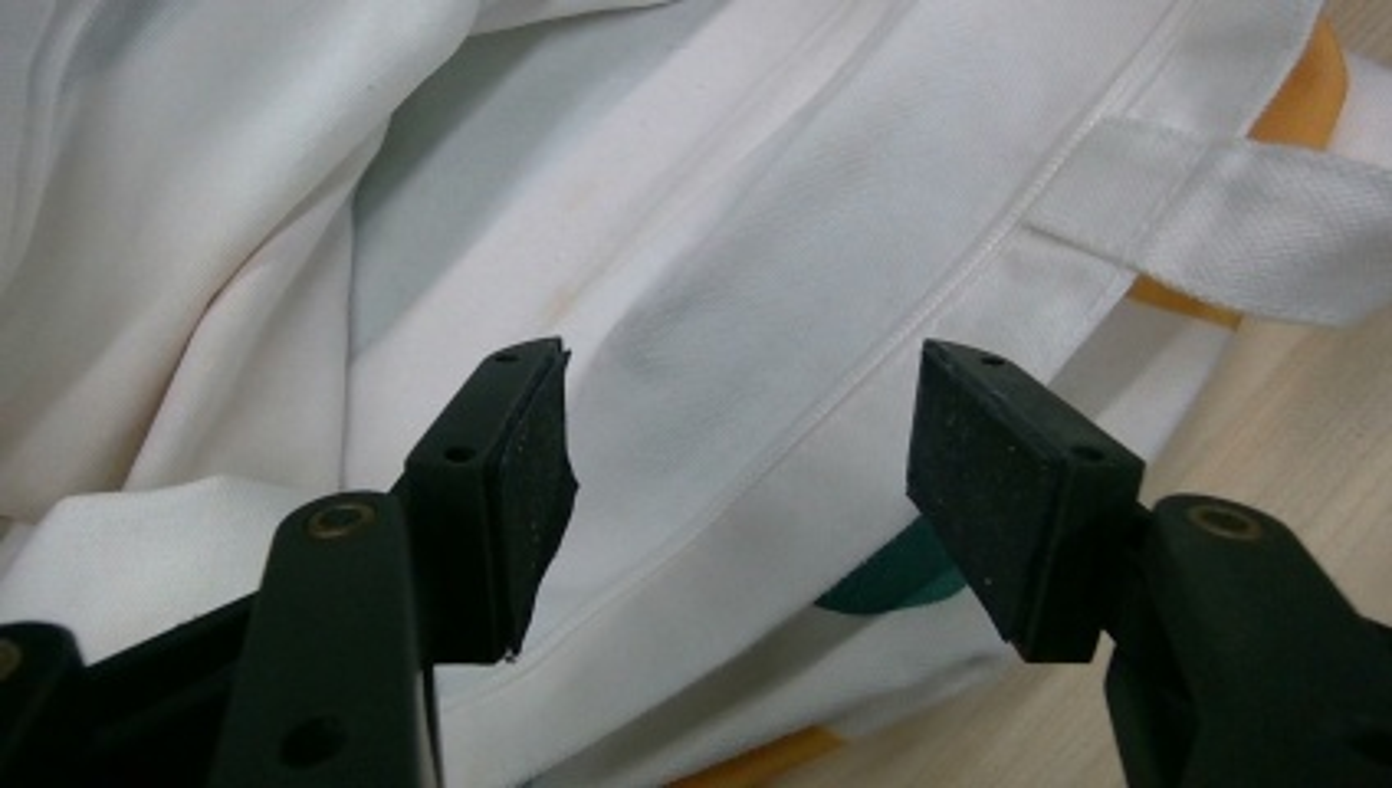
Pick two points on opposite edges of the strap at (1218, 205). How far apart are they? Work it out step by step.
Physical span ~ 2.5 cm
Endpoints: (1202, 298), (1230, 140)
Apparent span = sqrt((1230 - 1202)**2 + (298 - 140)**2) = 160 px
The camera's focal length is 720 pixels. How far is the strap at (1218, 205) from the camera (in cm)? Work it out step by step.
Distance from the camera = focal length * physical span / apparent span = 720 * 2.5 / 160 = 11.2 cm
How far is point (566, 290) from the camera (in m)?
0.185
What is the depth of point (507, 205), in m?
0.195
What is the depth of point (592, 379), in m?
0.157
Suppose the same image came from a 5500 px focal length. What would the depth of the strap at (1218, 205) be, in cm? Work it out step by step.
Distance from the camera = focal length * physical span / apparent span = 5500 * 2.5 / 160 = 85.9 cm
